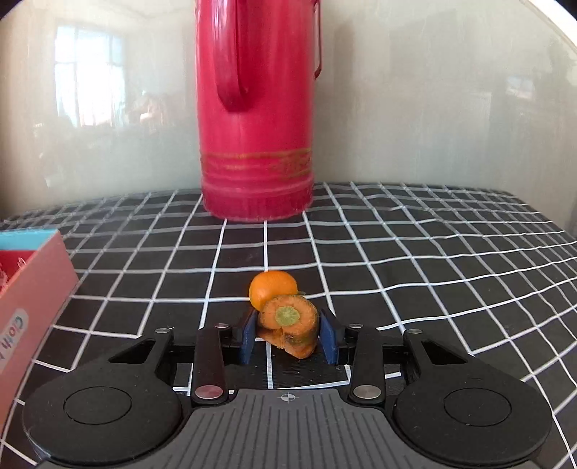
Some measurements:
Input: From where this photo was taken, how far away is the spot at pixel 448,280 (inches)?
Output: 8.2in
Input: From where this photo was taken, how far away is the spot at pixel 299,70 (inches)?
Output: 9.2in
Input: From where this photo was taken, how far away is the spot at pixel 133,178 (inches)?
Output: 15.5in
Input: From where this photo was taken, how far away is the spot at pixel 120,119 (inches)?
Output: 13.4in
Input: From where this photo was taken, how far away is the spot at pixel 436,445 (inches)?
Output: 1.5in
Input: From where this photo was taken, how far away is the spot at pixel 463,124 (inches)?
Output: 15.3in
